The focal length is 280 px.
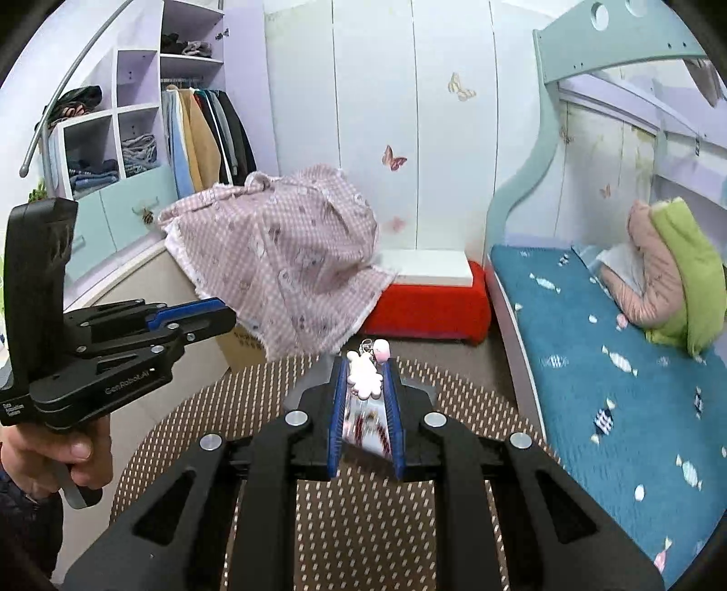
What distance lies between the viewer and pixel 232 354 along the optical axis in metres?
1.188

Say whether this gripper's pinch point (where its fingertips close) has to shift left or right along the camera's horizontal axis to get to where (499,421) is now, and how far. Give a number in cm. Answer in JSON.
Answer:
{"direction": "right", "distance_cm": 16.9}

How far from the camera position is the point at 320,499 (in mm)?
237

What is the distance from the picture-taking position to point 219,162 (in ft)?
3.453

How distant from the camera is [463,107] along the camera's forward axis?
1061mm

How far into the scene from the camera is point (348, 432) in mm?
230

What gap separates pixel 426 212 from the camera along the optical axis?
1401 millimetres

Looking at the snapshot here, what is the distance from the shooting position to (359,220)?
1173mm

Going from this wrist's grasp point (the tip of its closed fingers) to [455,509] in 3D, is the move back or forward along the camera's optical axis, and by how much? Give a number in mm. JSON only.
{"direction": "back", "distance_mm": 88}

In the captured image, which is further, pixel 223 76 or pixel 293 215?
pixel 223 76

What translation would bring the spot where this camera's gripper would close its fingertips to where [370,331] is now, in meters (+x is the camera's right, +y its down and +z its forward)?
(0.038, 0.140, 1.292)

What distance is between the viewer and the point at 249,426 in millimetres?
318

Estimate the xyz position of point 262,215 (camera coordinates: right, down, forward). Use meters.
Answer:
(-0.298, -0.239, 0.774)

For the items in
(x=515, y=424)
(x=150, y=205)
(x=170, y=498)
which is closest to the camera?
(x=170, y=498)

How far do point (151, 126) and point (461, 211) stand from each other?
1556mm

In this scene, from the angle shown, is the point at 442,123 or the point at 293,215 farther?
the point at 442,123

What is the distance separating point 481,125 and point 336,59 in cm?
79.1

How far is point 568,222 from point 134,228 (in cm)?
204.3

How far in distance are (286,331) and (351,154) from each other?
95.3 centimetres

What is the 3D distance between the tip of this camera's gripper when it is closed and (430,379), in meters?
0.272

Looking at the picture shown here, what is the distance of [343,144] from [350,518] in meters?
1.459

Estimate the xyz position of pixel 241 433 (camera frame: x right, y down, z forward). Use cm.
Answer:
(-15.9, 17.7, 30.9)

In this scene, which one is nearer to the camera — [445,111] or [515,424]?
[515,424]

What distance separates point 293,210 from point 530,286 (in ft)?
3.230

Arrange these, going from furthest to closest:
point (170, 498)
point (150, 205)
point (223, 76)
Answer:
1. point (223, 76)
2. point (150, 205)
3. point (170, 498)

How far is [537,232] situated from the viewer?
129.2cm

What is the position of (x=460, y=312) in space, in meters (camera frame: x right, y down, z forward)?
(0.456, 0.074, 1.269)
